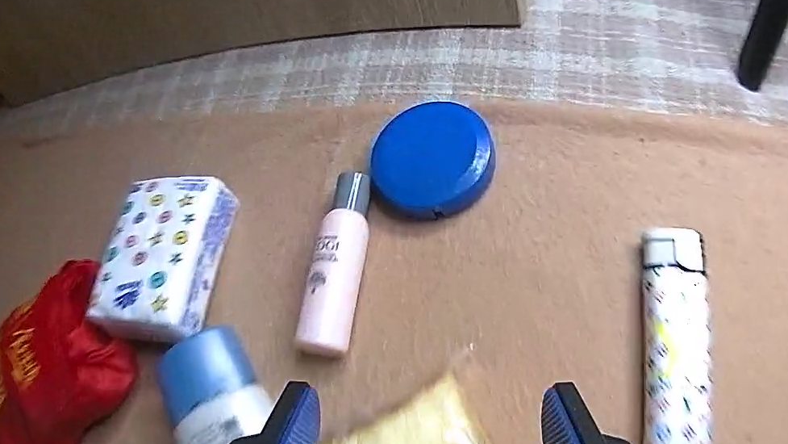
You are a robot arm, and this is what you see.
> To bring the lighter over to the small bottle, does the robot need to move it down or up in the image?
up
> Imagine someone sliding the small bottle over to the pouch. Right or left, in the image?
left
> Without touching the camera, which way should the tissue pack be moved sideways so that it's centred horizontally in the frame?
right
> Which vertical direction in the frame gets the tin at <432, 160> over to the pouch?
down
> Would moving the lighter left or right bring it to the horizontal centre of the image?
left
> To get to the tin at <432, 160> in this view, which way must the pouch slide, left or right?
right
